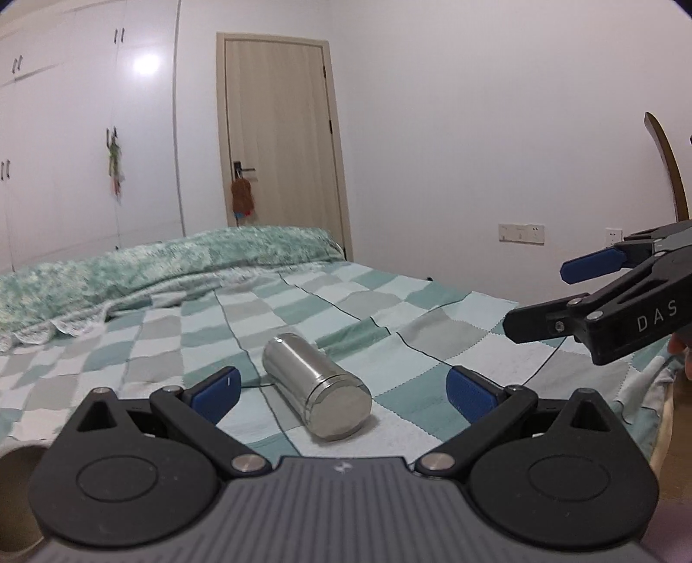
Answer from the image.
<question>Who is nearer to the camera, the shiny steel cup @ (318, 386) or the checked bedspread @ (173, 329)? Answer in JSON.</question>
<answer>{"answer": "shiny steel cup"}</answer>
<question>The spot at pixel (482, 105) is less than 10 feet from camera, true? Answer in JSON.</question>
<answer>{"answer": true}</answer>
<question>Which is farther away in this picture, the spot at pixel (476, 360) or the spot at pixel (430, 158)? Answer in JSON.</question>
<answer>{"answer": "spot at pixel (430, 158)"}</answer>
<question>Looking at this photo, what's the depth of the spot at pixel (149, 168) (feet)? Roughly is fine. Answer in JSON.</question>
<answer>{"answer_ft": 6}</answer>
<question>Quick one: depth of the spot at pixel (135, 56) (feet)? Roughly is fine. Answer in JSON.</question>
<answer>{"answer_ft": 5}</answer>
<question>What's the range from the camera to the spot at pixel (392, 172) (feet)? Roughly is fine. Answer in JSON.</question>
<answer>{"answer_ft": 7}</answer>
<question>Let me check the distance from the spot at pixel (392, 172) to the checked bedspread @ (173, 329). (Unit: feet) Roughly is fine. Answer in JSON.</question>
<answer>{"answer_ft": 6}</answer>
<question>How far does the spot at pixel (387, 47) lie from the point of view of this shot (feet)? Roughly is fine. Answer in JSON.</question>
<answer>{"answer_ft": 6}</answer>
